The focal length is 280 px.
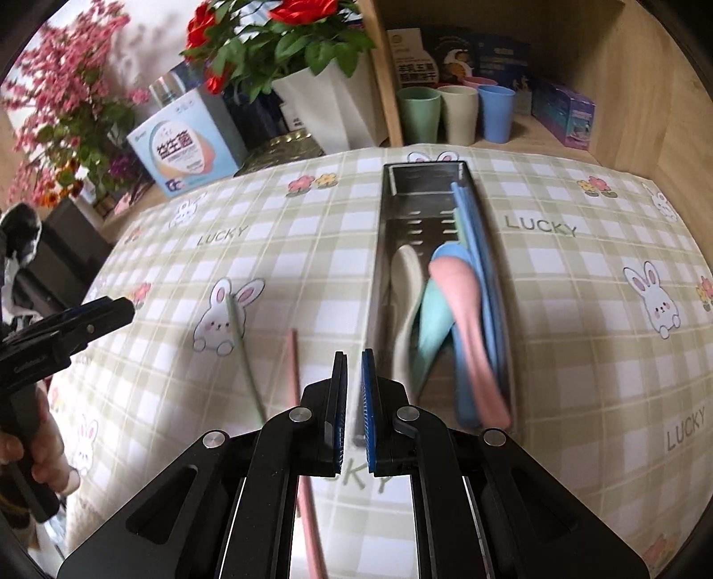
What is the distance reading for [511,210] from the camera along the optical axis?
264 mm

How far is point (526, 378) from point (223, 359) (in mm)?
259

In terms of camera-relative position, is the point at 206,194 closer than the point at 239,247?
No

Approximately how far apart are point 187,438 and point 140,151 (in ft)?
2.276

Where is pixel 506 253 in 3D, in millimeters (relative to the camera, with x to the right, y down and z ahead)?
(147, -40, 232)

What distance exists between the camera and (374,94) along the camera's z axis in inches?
13.83

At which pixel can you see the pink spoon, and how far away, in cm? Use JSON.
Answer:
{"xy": [464, 290], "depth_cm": 18.2}

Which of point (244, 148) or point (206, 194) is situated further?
point (244, 148)

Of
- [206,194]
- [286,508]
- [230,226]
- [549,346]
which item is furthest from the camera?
[206,194]

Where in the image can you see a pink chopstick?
[297,401]

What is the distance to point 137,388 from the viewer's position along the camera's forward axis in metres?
0.238

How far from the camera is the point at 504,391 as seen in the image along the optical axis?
0.139 m

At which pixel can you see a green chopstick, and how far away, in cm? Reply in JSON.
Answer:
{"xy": [243, 352], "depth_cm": 23.6}

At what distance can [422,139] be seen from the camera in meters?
0.393

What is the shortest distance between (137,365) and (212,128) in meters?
0.482

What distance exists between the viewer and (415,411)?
0.079 meters

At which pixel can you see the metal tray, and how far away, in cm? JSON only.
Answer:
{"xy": [424, 176], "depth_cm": 29.2}

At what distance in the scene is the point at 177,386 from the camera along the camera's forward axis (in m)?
0.229

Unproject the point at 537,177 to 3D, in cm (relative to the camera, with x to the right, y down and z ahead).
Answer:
(25.7, -16.5, 29.2)

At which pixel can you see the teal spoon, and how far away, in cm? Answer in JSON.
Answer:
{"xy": [430, 325], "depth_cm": 19.1}

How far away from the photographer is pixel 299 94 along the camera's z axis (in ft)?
1.070

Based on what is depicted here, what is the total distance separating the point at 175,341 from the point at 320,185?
27.9 cm

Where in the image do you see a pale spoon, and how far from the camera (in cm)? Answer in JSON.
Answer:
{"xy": [403, 285], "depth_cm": 22.2}
